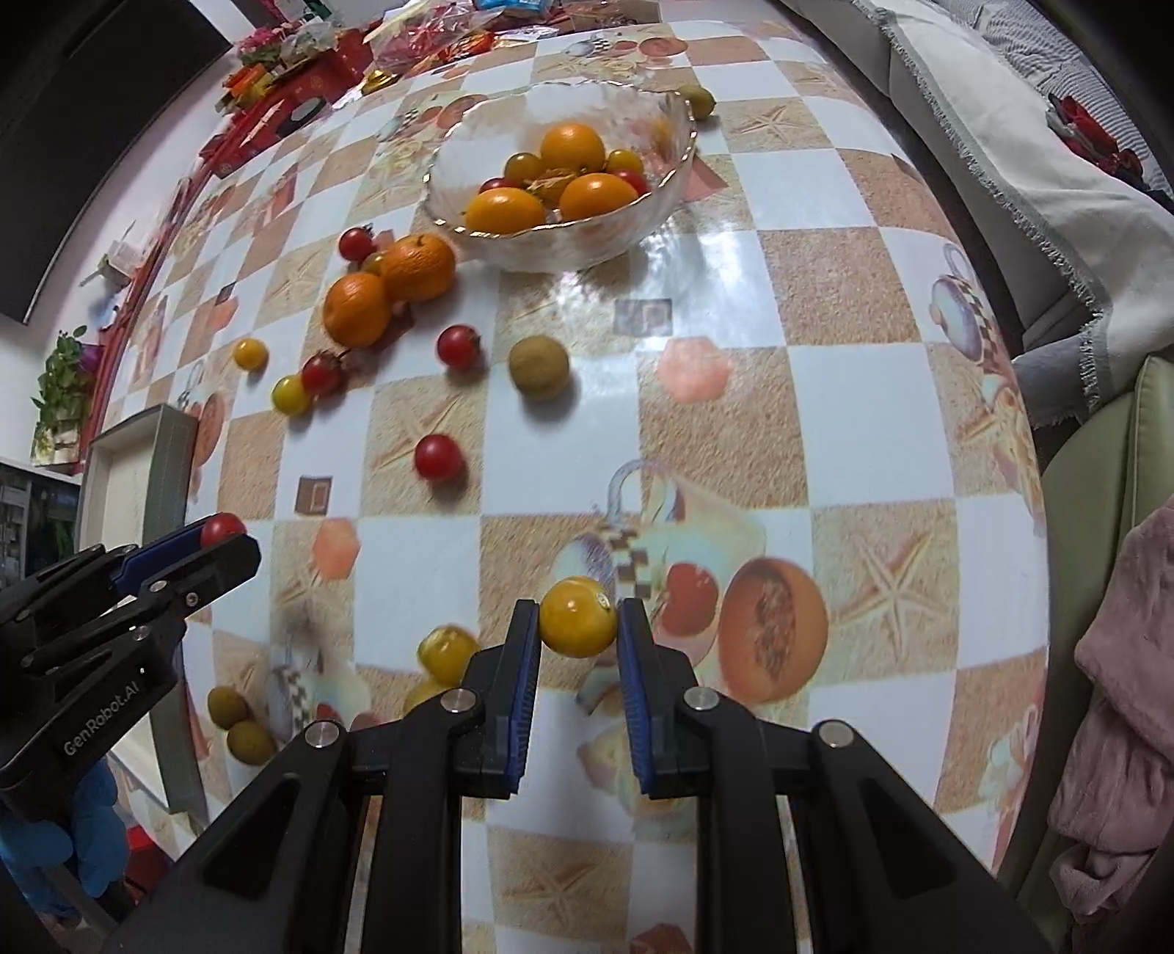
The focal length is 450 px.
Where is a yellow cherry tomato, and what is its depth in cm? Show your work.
Pixel: (577, 614)
Opposite edges: (578, 576), (578, 657)
Apparent span = 657 - 576 = 81 px
True span ≈ 2.1 cm
Distance = focal length * true span / apparent span = 450 * 2.1 / 81 = 11.7 cm
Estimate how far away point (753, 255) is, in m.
0.170
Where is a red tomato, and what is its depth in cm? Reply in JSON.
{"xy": [458, 346], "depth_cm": 17.5}
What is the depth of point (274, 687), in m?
0.185
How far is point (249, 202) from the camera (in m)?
0.295
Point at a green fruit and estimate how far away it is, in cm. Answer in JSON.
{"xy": [226, 704], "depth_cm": 17.0}
